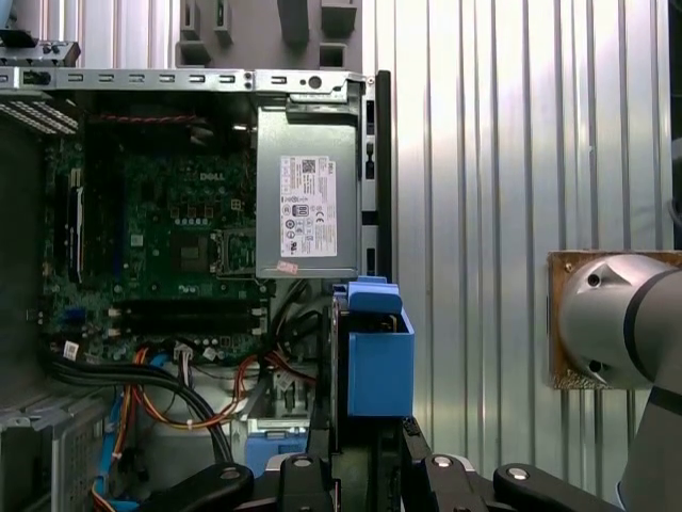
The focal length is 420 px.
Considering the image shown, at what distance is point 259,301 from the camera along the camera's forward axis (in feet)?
1.495

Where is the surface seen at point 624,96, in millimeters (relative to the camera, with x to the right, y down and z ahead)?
(340, -196, 498)

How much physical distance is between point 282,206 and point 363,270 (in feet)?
0.257

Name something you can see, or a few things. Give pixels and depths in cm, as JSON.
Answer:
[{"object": "disk", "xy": [380, 368], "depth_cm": 12.9}]

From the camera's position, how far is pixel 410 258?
19.06 inches

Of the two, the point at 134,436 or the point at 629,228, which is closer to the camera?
the point at 134,436

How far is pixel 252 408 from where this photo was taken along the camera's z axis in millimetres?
339

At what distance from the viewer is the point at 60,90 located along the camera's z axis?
30.5 centimetres

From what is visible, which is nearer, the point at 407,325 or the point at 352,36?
the point at 407,325

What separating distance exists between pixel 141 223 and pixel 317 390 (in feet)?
0.852

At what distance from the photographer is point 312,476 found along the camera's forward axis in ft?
0.344

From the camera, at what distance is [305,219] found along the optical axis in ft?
1.055

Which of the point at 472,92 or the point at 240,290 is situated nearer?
the point at 240,290

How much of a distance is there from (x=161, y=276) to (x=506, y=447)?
0.434 meters

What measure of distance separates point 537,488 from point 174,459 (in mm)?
466

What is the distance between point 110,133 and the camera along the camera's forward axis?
1.140 feet

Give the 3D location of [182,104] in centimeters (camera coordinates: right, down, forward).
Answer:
(-12.2, -12.0, 32.1)

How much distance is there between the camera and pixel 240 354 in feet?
1.488
